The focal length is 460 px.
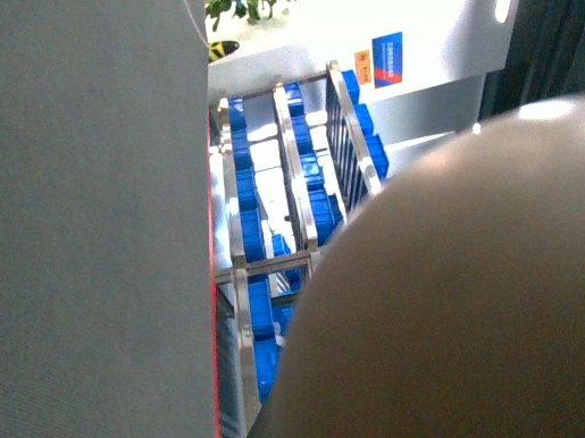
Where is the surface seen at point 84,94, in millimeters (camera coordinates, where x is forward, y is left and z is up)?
(443, 201, 120)

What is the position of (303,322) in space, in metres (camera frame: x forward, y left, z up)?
(0.071, -0.002, -0.016)

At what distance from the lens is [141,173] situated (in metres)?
0.540

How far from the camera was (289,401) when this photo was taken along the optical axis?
0.068 meters

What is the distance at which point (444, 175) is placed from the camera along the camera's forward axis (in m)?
0.065

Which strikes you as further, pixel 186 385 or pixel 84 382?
pixel 186 385

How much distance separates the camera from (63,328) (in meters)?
0.310

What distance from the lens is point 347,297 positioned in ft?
0.211

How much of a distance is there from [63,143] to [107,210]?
74 millimetres

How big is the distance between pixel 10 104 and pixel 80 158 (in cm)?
8.6

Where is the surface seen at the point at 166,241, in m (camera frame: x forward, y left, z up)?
(0.567, 0.157, -0.028)

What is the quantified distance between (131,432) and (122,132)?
12.50 inches

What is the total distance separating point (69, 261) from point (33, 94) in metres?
0.133

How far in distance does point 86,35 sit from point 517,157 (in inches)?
20.47

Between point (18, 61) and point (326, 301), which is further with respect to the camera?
point (18, 61)

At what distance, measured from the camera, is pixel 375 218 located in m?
0.068

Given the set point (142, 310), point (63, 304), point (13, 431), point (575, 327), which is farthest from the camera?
point (142, 310)

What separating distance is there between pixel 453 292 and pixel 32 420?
289 millimetres

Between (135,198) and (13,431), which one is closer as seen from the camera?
(13,431)

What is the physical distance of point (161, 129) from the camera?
66.6 cm

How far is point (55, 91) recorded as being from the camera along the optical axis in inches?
15.23

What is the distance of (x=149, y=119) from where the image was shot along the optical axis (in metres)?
0.619

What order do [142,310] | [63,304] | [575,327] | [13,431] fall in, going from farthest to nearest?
[142,310] → [63,304] → [13,431] → [575,327]
